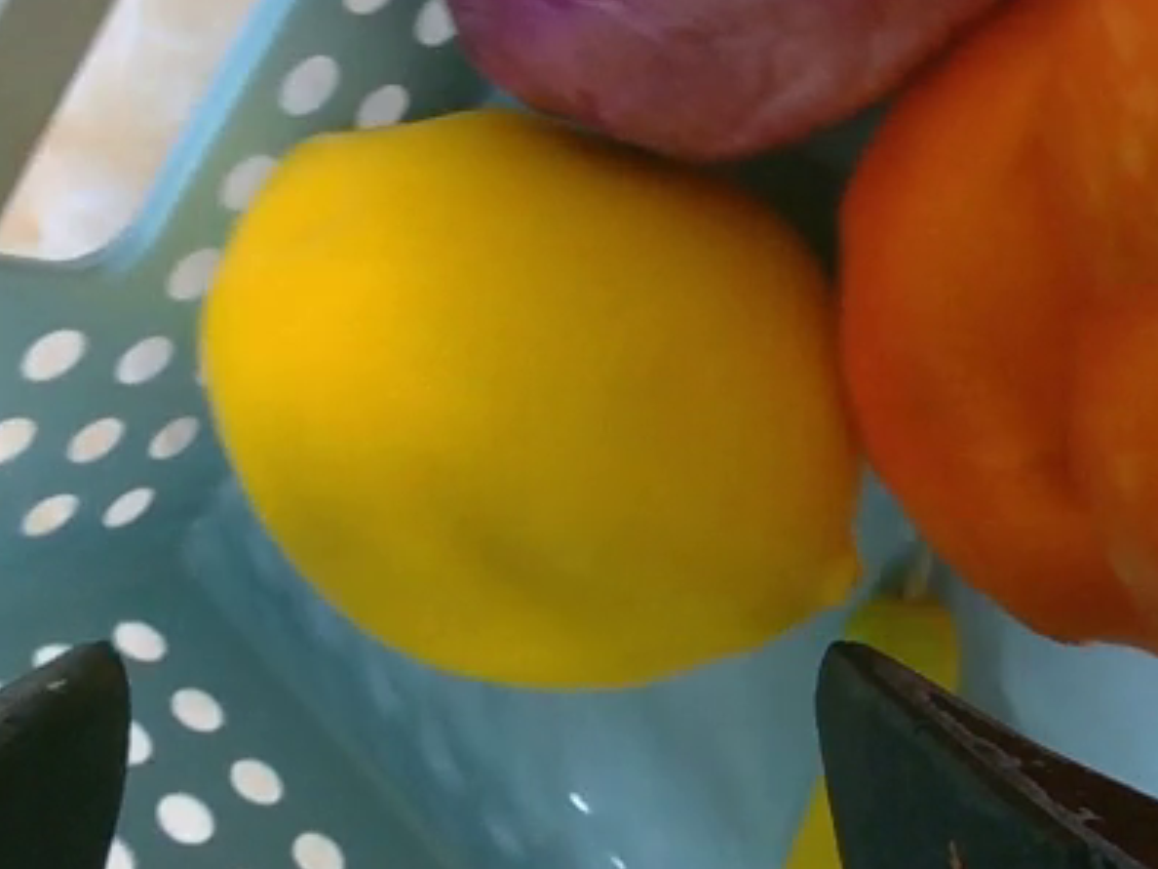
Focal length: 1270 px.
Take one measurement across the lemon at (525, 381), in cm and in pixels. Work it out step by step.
Physical size ≈ 6.2 cm
Opposite edges: (482, 112), (574, 684)
Apparent size = √((574 - 482)² + (684 - 112)²) = 579 px
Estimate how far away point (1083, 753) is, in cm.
15.8
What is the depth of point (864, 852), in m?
0.132
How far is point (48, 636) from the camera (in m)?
0.181
